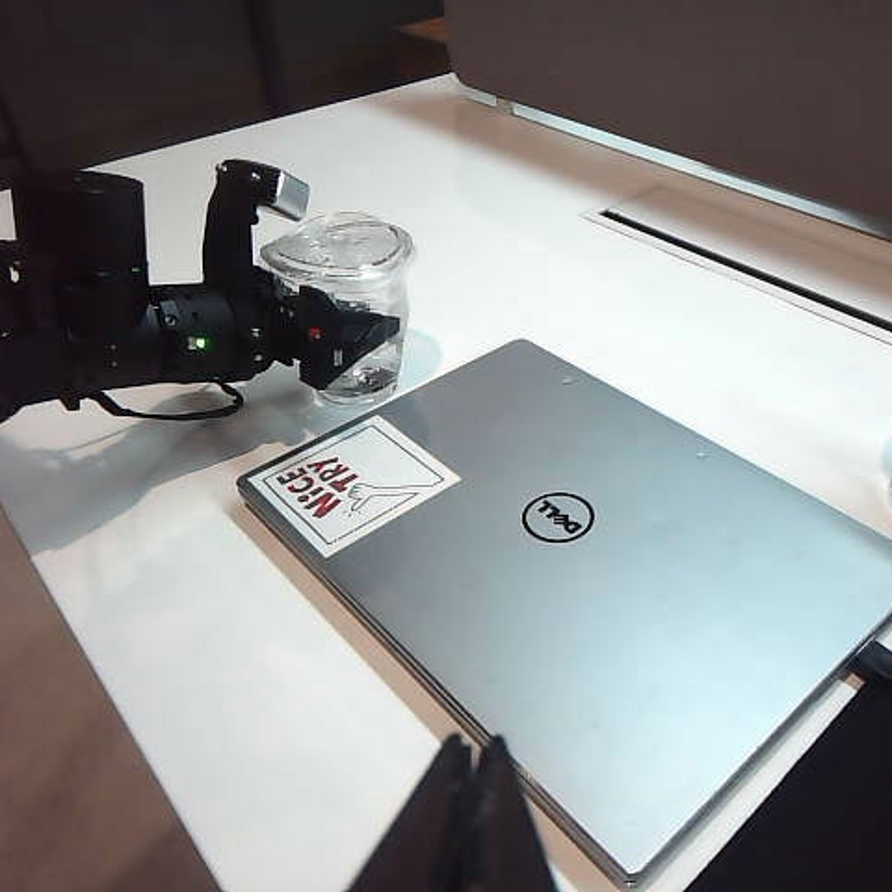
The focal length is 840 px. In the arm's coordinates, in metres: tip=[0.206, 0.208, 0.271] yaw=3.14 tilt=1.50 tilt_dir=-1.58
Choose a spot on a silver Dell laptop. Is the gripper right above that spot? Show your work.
Silver Dell laptop: pixel (586, 578)
Going straight down, the gripper lands: below the image
Gap right in the image ≈ 0.020 m
Gap up in the image ≈ 0.255 m
Image right, in the arm's axes = (cos(yaw), sin(yaw)) = (cos(3.14), sin(3.14)) = (-1.000, 0.002)
Image up, in the arm's axes = (-sin(yaw), cos(yaw)) = (-0.002, -1.000)
Move = gap right × image right + gap up × image up = 0.020 × (-1.000, 0.002) + 0.255 × (-0.002, -1.000) = (-0.021, -0.255) m
Target = tip + move = (0.206, 0.208) + (-0.021, -0.255) = (0.185, -0.047) m
Length of the move = √((-0.021)² + (-0.255)²) = 0.256 m
Lined up (within 0.02 m)? 0.256 ≥ 0.02, so no
